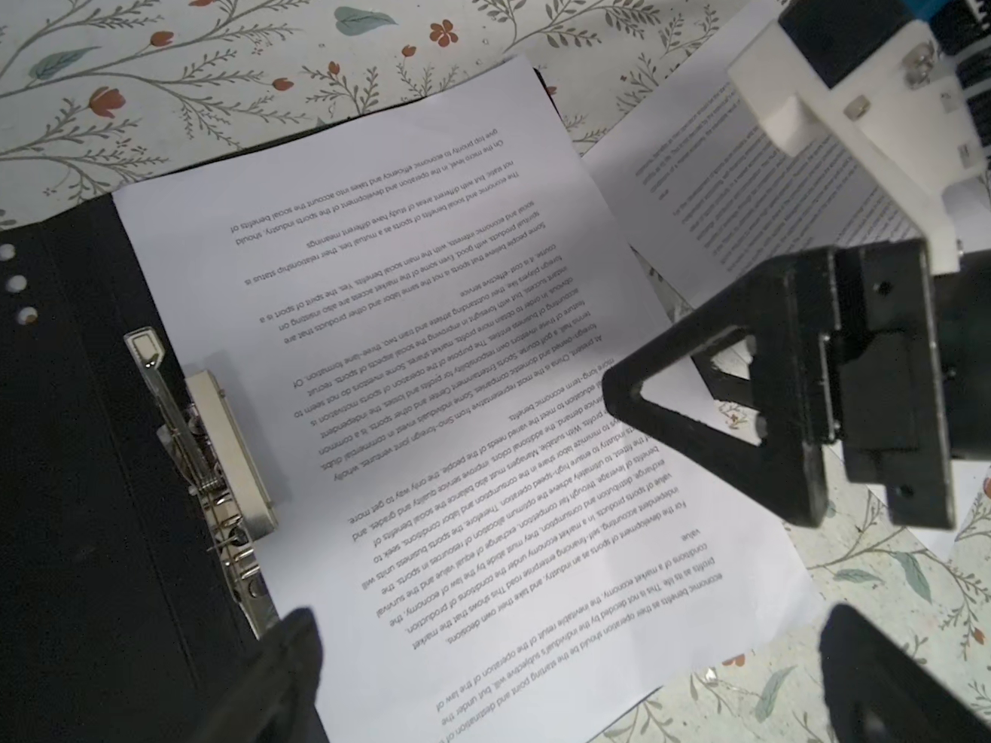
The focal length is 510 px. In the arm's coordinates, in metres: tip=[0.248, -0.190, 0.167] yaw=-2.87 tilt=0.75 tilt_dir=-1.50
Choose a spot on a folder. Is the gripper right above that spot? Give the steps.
Folder: at (1, 481)
Where the gripper would land: (504, 554)
Error right in the picture: about -0.205 m
Error up in the picture: about 0.032 m
Picture right, in the arm's axes = (cos(yaw), sin(yaw)) = (cos(-2.87), sin(-2.87)) = (-0.963, -0.268)
Picture up, in the arm's axes = (-sin(yaw), cos(yaw)) = (0.268, -0.963)
Move = error right * picture right + error up * picture up = -0.205 * (-0.963, -0.268) + 0.032 * (0.268, -0.963) = (0.206, 0.024) m
New position = tip + move = (0.248, -0.190) + (0.206, 0.024) = (0.454, -0.166) m
Distance to move = sqrt(0.206^2 + 0.024^2) = 0.207 m
Lined up (within 0.02 m)? 0.207 >= 0.02, so no
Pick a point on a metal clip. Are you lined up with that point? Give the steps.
Metal clip: at (197, 442)
Where the gripper would land: (504, 554)
Error right in the picture: about -0.132 m
Error up in the picture: about 0.047 m
Picture right, in the arm's axes = (cos(yaw), sin(yaw)) = (cos(-2.87), sin(-2.87)) = (-0.963, -0.268)
Picture up, in the arm's axes = (-sin(yaw), cos(yaw)) = (0.268, -0.963)
Move = error right * picture right + error up * picture up = -0.132 * (-0.963, -0.268) + 0.047 * (0.268, -0.963) = (0.140, -0.010) m
New position = tip + move = (0.248, -0.190) + (0.140, -0.010) = (0.388, -0.200) m
Distance to move = sqrt(0.140^2 + (-0.010)^2) = 0.140 m
Lined up (within 0.02 m)? 0.140 >= 0.02, so no
